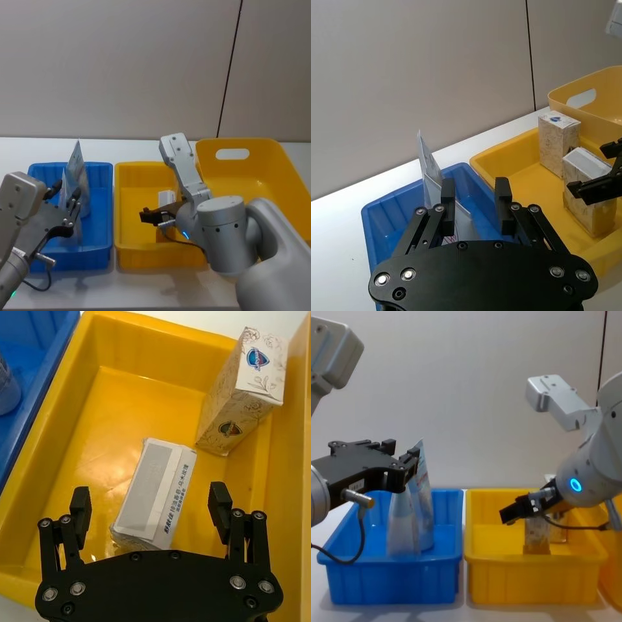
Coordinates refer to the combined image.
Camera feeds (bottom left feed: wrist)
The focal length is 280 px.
Tell me the distance between the camera and the small yellow bin @ (39, 473).

around 205 mm

What is the depth value of the tan-and-white carton @ (156, 489)?

around 148 mm

is point (298, 437) closer than 350 mm to the camera

yes

Find the distance between point (190, 604) and the camera.

around 103 mm

